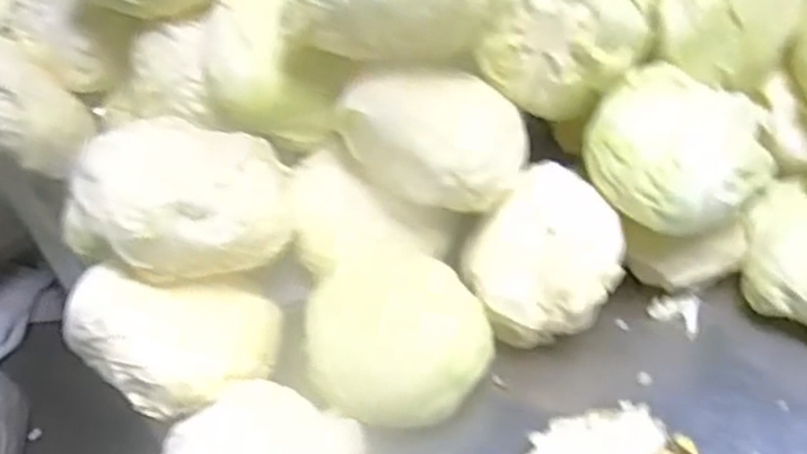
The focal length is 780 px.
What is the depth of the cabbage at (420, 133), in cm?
66.2
